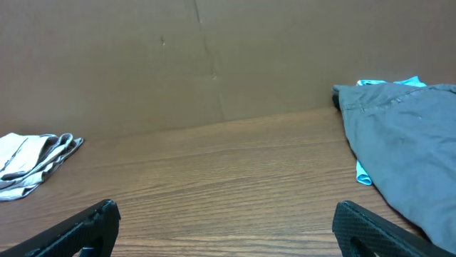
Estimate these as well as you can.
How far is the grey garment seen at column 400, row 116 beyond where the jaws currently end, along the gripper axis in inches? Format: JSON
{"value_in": 12}
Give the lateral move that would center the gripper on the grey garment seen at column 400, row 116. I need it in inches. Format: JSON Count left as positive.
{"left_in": -12}
